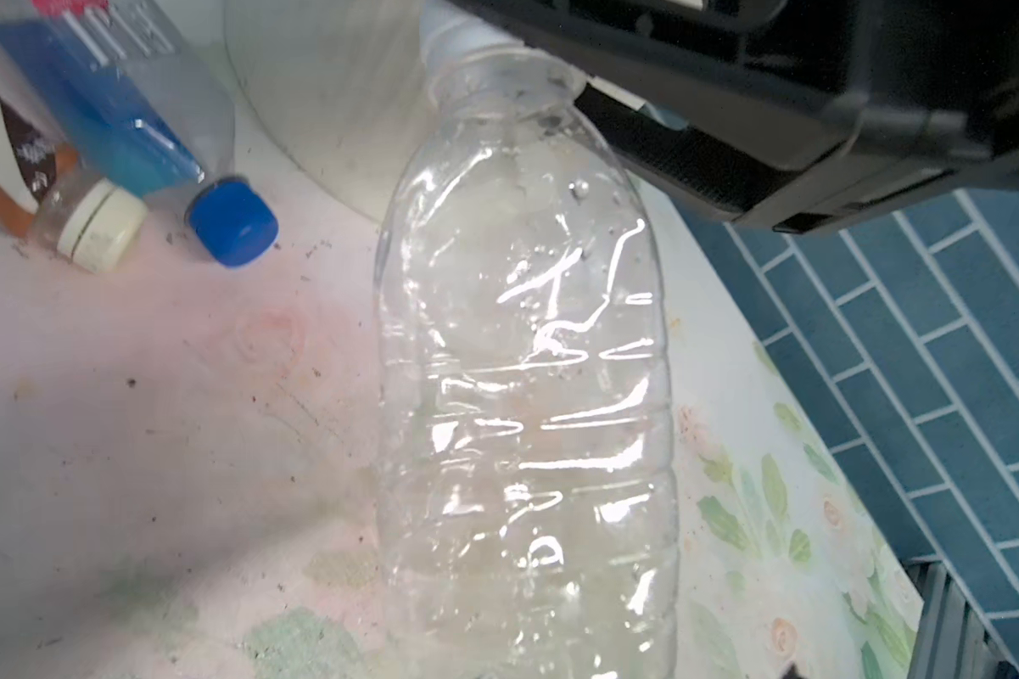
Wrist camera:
the white cap at [108, 216] z-depth: 8.4 inches
max dimension of the white cap at [108, 216]: 1.2 inches
